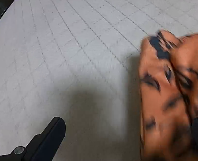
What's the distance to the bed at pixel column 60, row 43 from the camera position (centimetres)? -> About 28 cm
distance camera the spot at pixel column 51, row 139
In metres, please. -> About 0.09 m
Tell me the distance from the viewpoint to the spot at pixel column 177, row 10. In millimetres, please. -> About 247 mm
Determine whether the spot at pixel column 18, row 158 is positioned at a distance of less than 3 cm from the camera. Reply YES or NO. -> NO
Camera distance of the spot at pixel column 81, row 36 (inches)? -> About 11 in
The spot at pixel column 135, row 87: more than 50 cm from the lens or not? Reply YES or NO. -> NO
